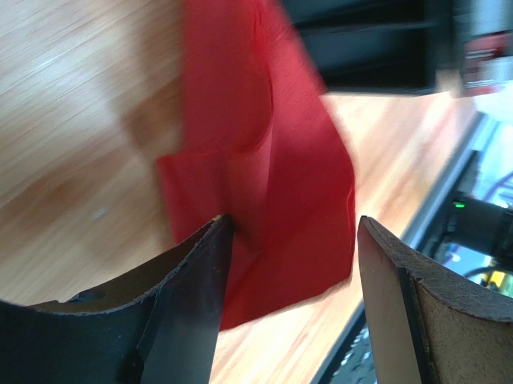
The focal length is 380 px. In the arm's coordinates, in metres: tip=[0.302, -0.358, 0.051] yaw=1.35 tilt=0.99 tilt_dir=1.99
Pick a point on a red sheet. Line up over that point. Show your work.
Red sheet: at (260, 167)
Where the gripper would land: (294, 224)
Error right in the picture ~ -0.019 m
Error up in the picture ~ 0.029 m
Picture right, in the arm's axes = (cos(yaw), sin(yaw)) = (cos(1.35), sin(1.35)) = (0.219, 0.976)
Picture up, in the arm's axes = (-sin(yaw), cos(yaw)) = (-0.976, 0.219)
Move = error right * picture right + error up * picture up = -0.019 * (0.219, 0.976) + 0.029 * (-0.976, 0.219) = (-0.032, -0.012) m
New position = tip + move = (0.302, -0.358) + (-0.032, -0.012) = (0.270, -0.370) m
Length of the move = sqrt((-0.032)**2 + (-0.012)**2) = 0.034 m
Lined up already (within 0.02 m)? 0.034 >= 0.02, so no
